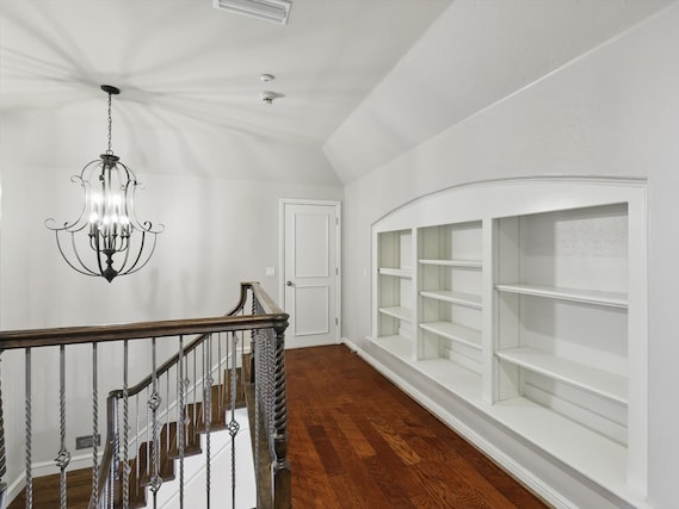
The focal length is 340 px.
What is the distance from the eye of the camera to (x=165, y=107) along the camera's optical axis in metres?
3.43

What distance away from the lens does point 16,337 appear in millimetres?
1387

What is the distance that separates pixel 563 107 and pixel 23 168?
5.36 meters

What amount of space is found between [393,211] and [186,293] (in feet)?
9.86

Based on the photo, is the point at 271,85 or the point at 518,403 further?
the point at 271,85

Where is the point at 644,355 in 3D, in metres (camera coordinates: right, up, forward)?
(1.37, -0.45, 1.49)

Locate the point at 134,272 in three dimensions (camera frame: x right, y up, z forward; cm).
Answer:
(-256, -22, 441)

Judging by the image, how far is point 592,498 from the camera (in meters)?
1.72

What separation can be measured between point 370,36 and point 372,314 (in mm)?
3055

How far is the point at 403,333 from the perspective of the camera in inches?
169

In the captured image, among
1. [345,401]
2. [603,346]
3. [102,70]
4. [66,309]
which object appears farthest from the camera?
[66,309]

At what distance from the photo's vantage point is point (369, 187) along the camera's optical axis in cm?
448

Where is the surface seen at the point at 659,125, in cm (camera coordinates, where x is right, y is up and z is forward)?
(136, 55, 141)

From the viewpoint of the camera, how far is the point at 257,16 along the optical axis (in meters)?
2.02

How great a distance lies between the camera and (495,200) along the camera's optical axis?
7.76ft

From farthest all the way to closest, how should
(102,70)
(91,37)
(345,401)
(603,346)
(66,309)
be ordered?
(66,309), (345,401), (102,70), (91,37), (603,346)

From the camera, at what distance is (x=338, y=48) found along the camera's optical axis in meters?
2.36

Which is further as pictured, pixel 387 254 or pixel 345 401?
pixel 387 254

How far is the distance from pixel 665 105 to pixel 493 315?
151 cm

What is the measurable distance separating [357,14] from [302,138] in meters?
2.37

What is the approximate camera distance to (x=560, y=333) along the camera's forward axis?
2231mm

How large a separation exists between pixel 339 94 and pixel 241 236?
263 centimetres

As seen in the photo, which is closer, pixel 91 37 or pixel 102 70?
pixel 91 37
